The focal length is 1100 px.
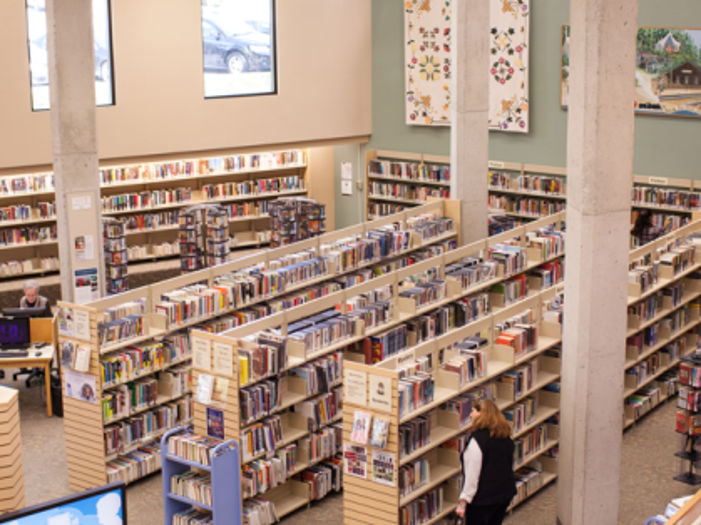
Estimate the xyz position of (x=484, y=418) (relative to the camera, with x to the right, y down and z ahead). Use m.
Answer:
(0.98, 1.15, 8.05)

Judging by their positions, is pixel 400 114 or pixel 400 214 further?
pixel 400 114

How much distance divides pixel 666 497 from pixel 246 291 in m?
4.52

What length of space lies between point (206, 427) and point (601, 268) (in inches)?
138

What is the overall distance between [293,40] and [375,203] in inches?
123

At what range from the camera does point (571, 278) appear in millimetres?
8727

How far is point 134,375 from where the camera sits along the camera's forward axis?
10.2 metres

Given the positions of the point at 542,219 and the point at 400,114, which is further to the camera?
the point at 400,114

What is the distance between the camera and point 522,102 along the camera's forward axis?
17310mm

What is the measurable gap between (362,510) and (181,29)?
10.4 m

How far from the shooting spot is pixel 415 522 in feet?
28.8

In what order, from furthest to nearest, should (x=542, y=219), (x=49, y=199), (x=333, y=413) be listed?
(x=49, y=199) > (x=542, y=219) > (x=333, y=413)

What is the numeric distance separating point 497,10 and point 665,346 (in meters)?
6.96

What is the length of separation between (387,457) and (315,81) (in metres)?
10.8

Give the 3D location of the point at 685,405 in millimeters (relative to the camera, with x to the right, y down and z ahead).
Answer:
(3036, 1297, 9993)

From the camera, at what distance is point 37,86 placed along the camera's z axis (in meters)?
16.1

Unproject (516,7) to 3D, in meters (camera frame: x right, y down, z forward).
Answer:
(2.59, -3.99, 17.12)

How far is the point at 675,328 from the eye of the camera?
1268 cm

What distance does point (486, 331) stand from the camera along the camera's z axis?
982cm

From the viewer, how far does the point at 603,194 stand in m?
8.49

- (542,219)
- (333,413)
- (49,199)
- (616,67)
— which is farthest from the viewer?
(49,199)

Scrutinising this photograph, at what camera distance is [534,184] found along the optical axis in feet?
56.6

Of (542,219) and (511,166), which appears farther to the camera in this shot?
(511,166)
